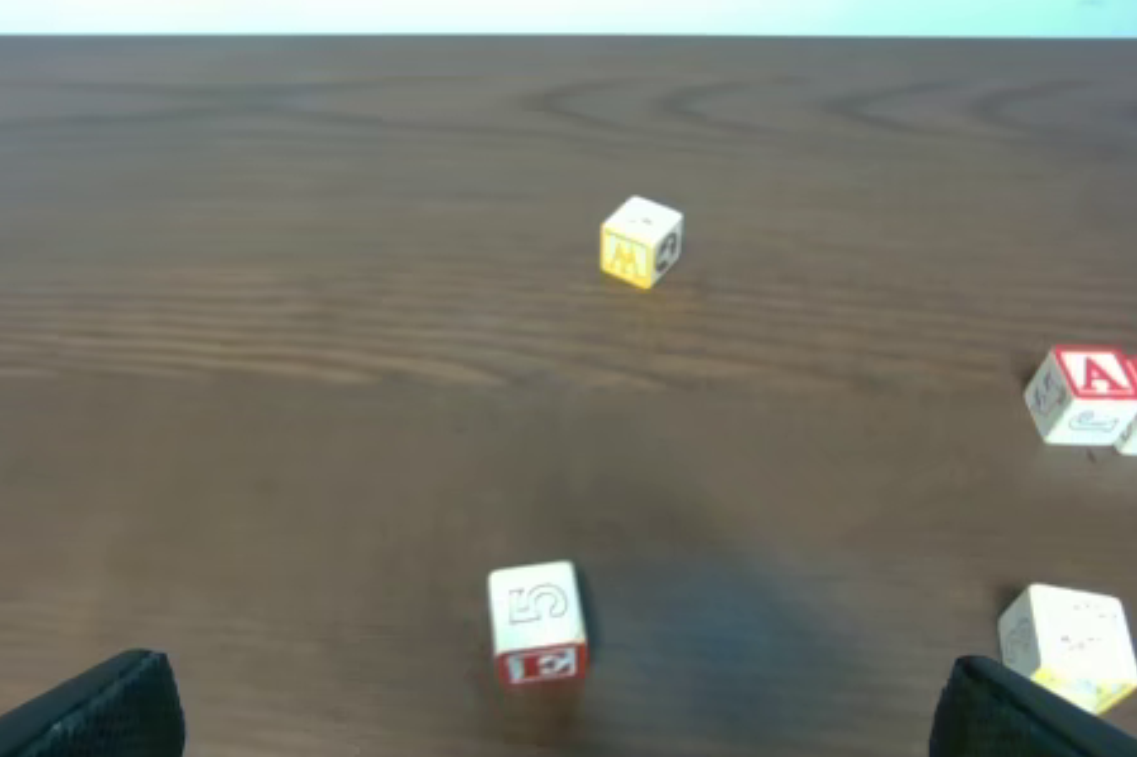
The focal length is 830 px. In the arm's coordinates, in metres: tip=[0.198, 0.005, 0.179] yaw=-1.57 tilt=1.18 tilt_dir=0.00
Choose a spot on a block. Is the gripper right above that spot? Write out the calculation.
Block: pixel (1064, 629)
Spot straight below the gripper: below the picture
Error right in the picture ≈ 0.169 m
Error up in the picture ≈ 0.086 m
Picture right, in the arm's axes = (cos(yaw), sin(yaw)) = (cos(-1.57), sin(-1.57)) = (0.001, -1.000)
Picture up, in the arm's axes = (-sin(yaw), cos(yaw)) = (1.000, 0.001)
Move = error right × picture right + error up × picture up = 0.169 × (0.001, -1.000) + 0.086 × (1.000, 0.001) = (0.086, -0.169) m
Target = tip + move = (0.198, 0.005) + (0.086, -0.169) = (0.284, -0.164) m
Length of the move = √(0.086² + (-0.169)²) = 0.190 m
Lined up (within 0.02 m)? 0.190 ≥ 0.02, so no
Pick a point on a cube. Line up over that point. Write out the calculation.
Cube: pixel (535, 608)
Spot straight below the gripper: below the picture
Error right in the picture ≈ -0.006 m
Error up in the picture ≈ 0.094 m
Picture right, in the arm's axes = (cos(yaw), sin(yaw)) = (cos(-1.57), sin(-1.57)) = (0.001, -1.000)
Picture up, in the arm's axes = (-sin(yaw), cos(yaw)) = (1.000, 0.001)
Move = error right × picture right + error up × picture up = -0.006 × (0.001, -1.000) + 0.094 × (1.000, 0.001) = (0.094, 0.006) m
Target = tip + move = (0.198, 0.005) + (0.094, 0.006) = (0.292, 0.011) m
Length of the move = √(0.094² + 0.006²) = 0.094 m
Lined up already (within 0.02 m)? 0.094 ≥ 0.02, so no
